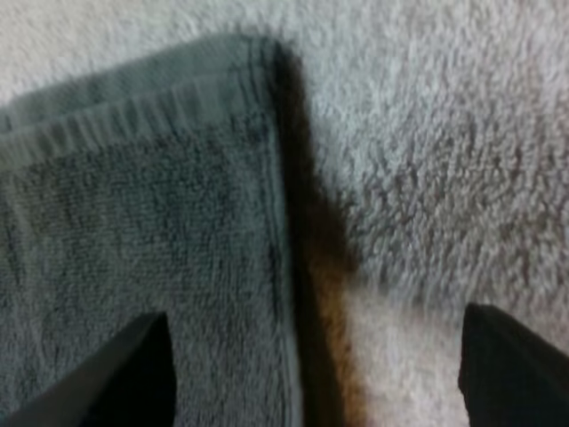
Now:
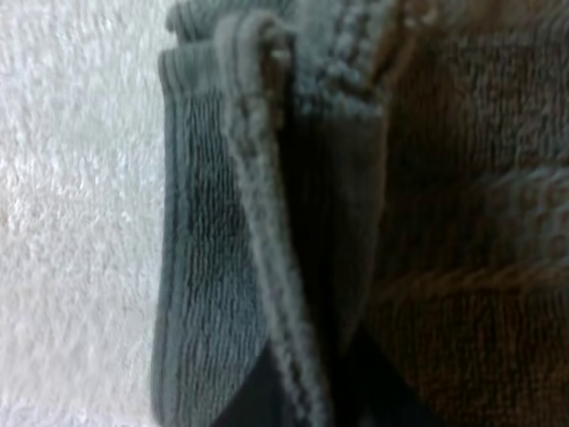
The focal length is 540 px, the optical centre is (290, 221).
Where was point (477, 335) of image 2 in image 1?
out of view
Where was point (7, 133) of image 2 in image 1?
out of view
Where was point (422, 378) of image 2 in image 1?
out of view
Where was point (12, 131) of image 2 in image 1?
out of view
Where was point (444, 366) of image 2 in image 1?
out of view
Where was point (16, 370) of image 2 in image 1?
out of view
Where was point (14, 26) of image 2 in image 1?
out of view
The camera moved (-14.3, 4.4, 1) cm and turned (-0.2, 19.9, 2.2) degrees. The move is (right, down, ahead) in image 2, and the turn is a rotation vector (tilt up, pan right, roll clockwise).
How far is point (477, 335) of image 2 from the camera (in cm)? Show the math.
In image 1: out of view, so can't triangulate
Depth by eye ≈ 13.9 cm
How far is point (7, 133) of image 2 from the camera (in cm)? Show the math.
In image 1: out of view, so can't triangulate
Depth by eye ≈ 19.5 cm
